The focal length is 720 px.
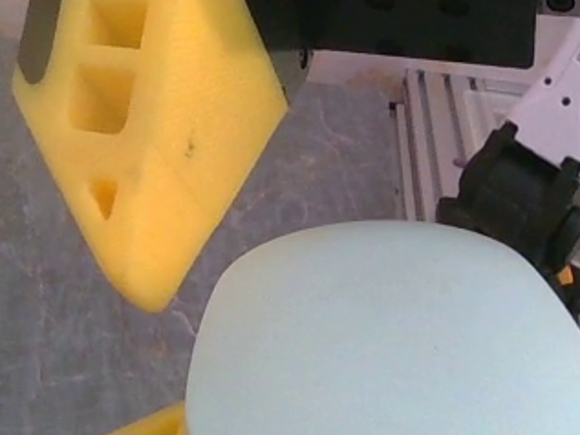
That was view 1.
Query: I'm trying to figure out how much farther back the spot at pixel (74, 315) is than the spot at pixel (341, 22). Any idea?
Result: 13.6 inches
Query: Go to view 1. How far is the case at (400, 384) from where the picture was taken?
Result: 2.7 inches
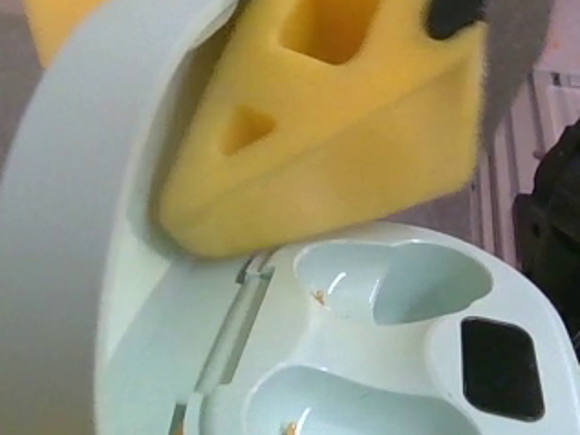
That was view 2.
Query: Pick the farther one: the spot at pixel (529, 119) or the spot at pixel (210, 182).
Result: the spot at pixel (529, 119)
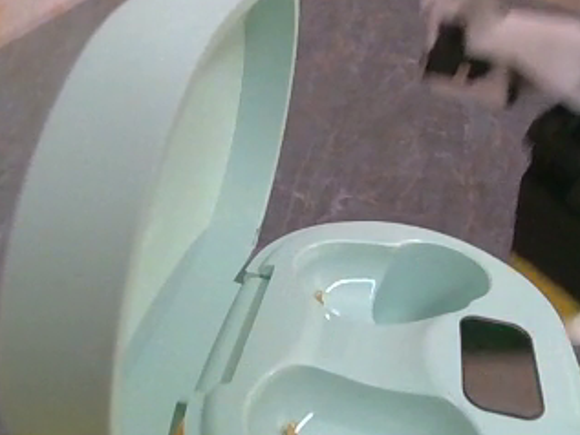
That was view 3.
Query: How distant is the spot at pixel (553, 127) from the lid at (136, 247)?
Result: 8.0 inches
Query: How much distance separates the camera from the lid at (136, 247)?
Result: 2.1 inches
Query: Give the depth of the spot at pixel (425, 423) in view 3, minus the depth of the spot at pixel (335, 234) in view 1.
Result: -0.8 inches
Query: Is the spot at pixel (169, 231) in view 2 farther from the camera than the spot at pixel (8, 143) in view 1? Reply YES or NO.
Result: NO
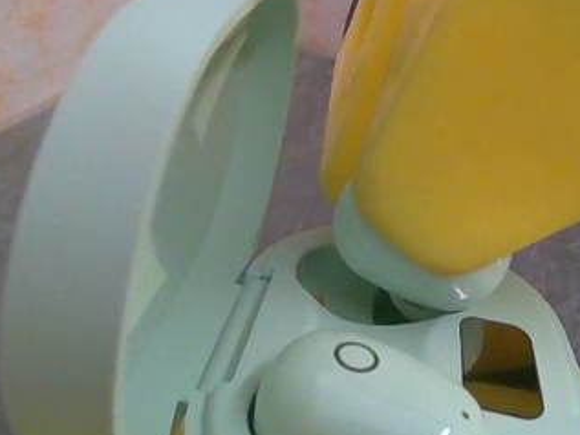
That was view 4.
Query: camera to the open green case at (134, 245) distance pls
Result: 2.0 inches
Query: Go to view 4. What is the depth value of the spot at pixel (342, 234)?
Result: 3.2 inches
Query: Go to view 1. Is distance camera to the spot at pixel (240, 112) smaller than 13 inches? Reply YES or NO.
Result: YES
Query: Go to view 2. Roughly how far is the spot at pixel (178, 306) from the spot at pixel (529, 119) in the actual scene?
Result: 25.9 inches
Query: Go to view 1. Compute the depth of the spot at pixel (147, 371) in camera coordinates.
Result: 18.8 inches
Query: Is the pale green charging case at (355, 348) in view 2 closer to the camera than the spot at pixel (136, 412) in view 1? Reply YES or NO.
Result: YES
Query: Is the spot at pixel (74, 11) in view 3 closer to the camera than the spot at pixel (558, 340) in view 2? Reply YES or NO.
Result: NO
